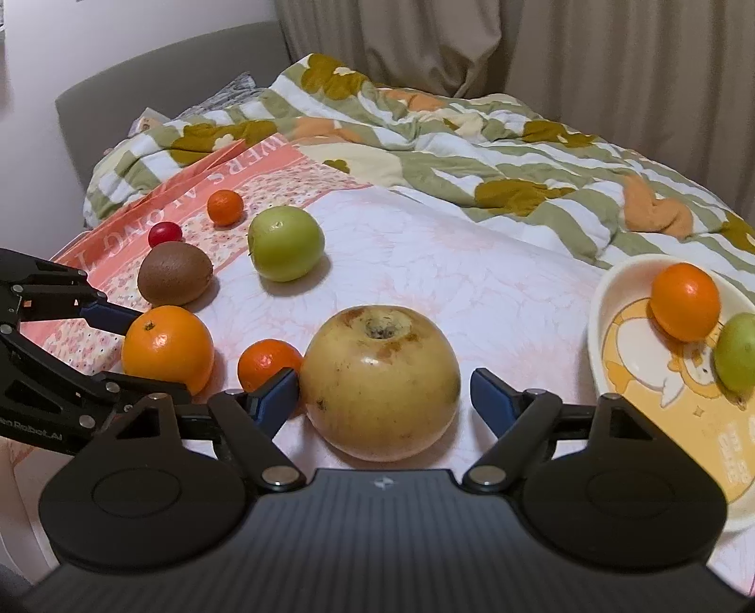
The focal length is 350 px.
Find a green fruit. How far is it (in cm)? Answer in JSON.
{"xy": [287, 241], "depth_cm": 22.4}
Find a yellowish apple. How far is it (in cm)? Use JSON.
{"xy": [378, 377], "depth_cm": 12.7}
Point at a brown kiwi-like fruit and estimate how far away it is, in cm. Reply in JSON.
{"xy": [177, 271], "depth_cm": 22.0}
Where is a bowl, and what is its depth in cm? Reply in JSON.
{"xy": [664, 375], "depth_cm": 16.4}
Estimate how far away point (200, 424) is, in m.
0.080
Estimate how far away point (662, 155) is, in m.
0.897
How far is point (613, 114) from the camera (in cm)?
94.1
